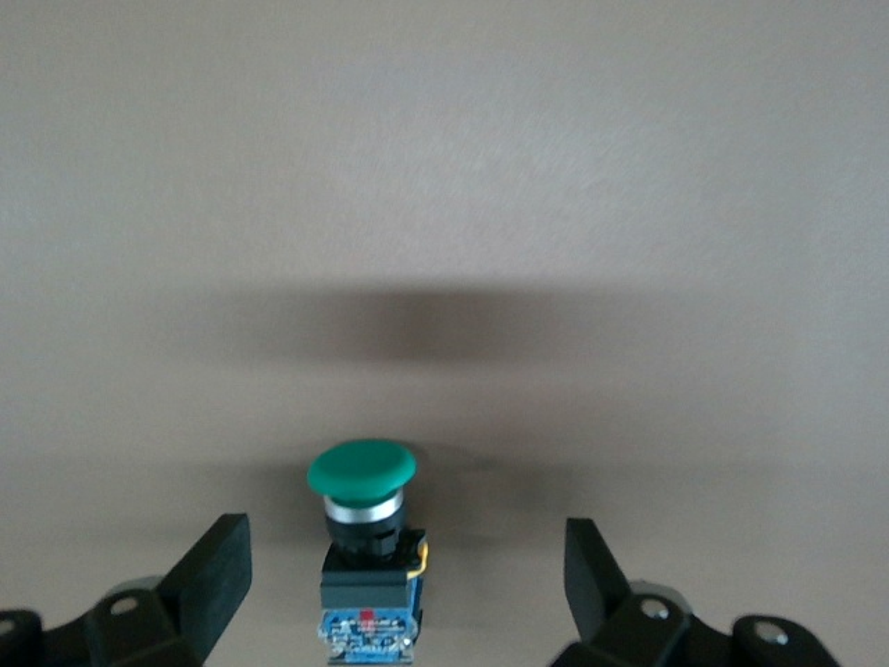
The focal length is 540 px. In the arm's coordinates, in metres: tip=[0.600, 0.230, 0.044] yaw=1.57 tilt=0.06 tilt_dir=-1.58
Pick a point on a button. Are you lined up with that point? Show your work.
Button: at (364, 534)
Going straight down, the gripper lands at: (427, 470)
Error right in the image ≈ -0.020 m
Error up in the image ≈ -0.013 m
Image right, in the arm's axes = (cos(yaw), sin(yaw)) = (cos(1.57), sin(1.57)) = (0.001, 1.000)
Image up, in the arm's axes = (-sin(yaw), cos(yaw)) = (-1.000, 0.001)
Move = error right × image right + error up × image up = -0.020 × (0.001, 1.000) + (-0.013) × (-1.000, 0.001) = (0.013, -0.020) m
Goal = tip + move = (0.600, 0.230) + (0.013, -0.020) = (0.613, 0.210) m
Distance to move = √(0.013² + (-0.020)²) = 0.024 m
Lined up (within 0.02 m)? 0.024 ≥ 0.02, so no
